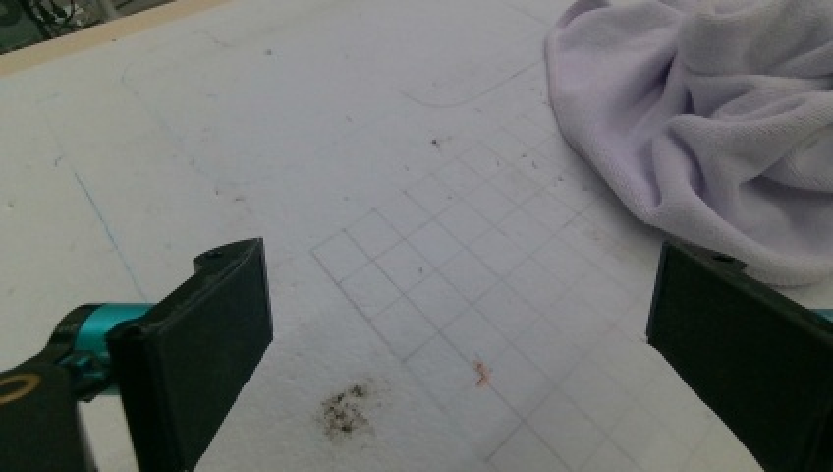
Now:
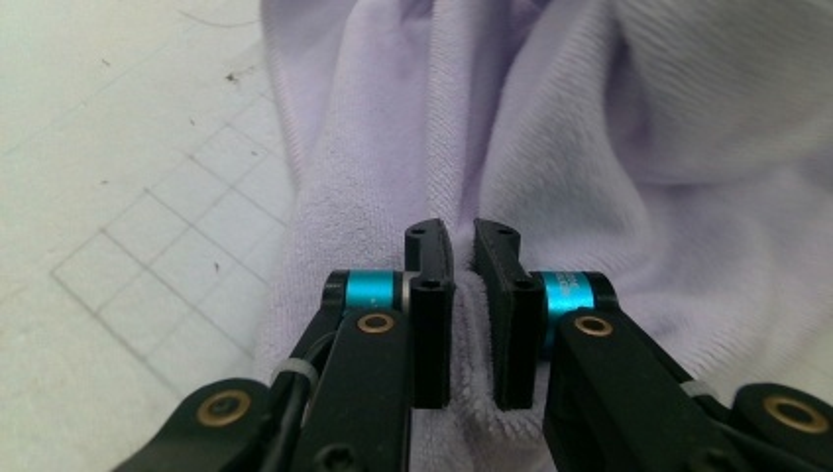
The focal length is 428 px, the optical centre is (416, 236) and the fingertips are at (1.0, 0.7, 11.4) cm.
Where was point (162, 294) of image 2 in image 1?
[382, 280]
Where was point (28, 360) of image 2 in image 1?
[295, 304]
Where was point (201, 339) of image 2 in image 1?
[408, 316]
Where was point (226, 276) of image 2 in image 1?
[427, 278]
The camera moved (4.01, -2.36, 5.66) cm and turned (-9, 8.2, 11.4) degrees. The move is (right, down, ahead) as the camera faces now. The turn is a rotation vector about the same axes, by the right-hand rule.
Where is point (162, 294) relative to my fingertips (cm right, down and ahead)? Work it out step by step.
In image 1: (382, 280)
Lens distortion: small
Corrected for the turn = (382, 280) rotated by (9, -8.2, -11.4) degrees = (323, 225)
Shift in x = 323 - 162 = 161 px
Pixels from centre = 323 - 416 = -93 px
Depth = (focal length * move right - pixels from centre * move ahead) / shift = (428 * 4.01 - (-93) * 5.66) / 161 = (1716.28 - (-526.38)) / 161 = 2242.66 / 161 = 13.9 cm
Right of the camera = (x - centre x) * depth / focal length = (162 - 416) * 13.9 / 428 = -8.2 cm
Down from the camera = (y - centre y) * depth / focal length = (294 - 236) * 13.9 / 428 = 1.9 cm
Offset = (right, down, depth) - fingertips = (-8.2, 1.9, 13.9) - (1.0, 0.7, 11.4) = (-9.2, 1.2, 2.5) cm
Between the fingers? no
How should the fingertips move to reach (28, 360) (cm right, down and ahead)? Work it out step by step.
In image 1: (295, 304)
Lens distortion: small
Corrected for the turn = (295, 304) rotated by (9, -8.2, -11.4) degrees = (239, 268)
Shift in x = 239 - 28 = 211 px
Pixels from centre = 239 - 416 = -177 px
Depth = (focal length * move right - pixels from centre * move ahead) / shift = (428 * 4.01 - (-177) * 5.66) / 211 = (1716.28 - (-1001.82)) / 211 = 2718.1 / 211 = 12.9 cm
Right of the camera = (x - centre x) * depth / focal length = (28 - 416) * 12.9 / 428 = -11.7 cm
Down from the camera = (y - centre y) * depth / focal length = (360 - 236) * 12.9 / 428 = 3.7 cm
Offset = (right, down, depth) - fingertips = (-11.7, 3.7, 12.9) - (1.0, 0.7, 11.4) = (-12.7, 3.0, 1.5) cm
Between the fingers? no
